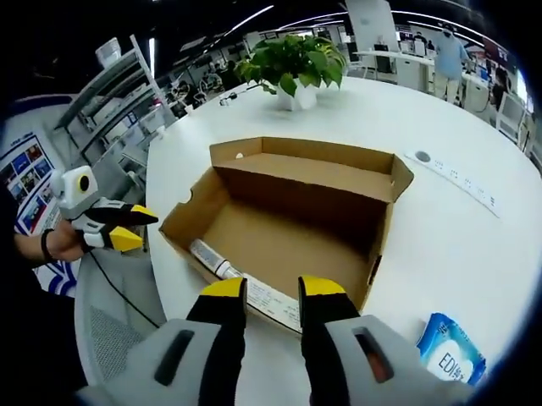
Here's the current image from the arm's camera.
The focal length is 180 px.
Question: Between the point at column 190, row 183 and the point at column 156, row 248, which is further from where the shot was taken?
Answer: The point at column 190, row 183.

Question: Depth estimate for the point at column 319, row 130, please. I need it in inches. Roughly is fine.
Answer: 18 inches.

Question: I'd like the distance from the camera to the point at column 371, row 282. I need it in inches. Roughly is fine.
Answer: 5 inches.

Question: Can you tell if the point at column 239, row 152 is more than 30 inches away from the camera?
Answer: No.

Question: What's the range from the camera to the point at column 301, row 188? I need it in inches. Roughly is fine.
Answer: 9 inches.

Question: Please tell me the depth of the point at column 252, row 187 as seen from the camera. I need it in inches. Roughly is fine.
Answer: 11 inches.

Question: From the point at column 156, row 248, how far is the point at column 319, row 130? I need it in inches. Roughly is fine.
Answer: 20 inches.

